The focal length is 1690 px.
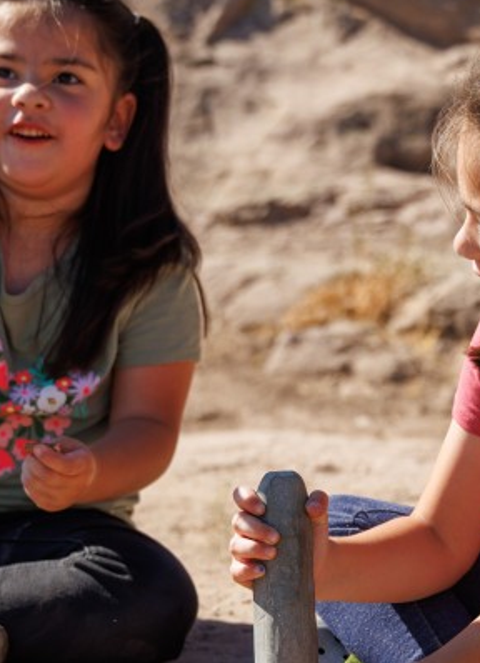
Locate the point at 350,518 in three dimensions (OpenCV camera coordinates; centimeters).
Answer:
(20, 34, 307)

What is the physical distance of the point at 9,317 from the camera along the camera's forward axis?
3.60m

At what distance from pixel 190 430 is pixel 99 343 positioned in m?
2.52

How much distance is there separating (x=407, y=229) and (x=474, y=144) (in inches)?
196

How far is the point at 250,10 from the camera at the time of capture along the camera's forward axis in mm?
8797

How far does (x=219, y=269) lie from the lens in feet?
24.9

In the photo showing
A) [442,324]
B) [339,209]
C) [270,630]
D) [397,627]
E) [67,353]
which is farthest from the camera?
[339,209]

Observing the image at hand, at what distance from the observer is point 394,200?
782 cm

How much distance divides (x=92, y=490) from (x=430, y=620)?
0.77 m

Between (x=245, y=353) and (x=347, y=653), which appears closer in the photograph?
(x=347, y=653)

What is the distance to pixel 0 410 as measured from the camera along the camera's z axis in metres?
3.56

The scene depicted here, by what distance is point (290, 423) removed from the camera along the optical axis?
19.9 ft

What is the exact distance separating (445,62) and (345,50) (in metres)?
0.51

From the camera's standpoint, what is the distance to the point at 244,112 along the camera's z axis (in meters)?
8.40

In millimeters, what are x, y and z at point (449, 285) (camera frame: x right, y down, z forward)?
(839, -184, 6788)

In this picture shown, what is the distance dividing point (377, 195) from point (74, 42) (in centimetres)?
441

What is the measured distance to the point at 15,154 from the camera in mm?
3491

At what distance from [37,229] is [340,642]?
3.84 ft

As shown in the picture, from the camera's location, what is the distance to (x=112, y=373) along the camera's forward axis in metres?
3.61

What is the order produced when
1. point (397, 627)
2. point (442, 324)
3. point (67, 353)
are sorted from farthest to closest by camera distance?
point (442, 324)
point (67, 353)
point (397, 627)

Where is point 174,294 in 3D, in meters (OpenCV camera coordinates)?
(-0.14, -0.08, 3.62)

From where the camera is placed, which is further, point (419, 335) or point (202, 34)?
point (202, 34)

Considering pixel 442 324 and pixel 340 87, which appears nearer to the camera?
pixel 442 324
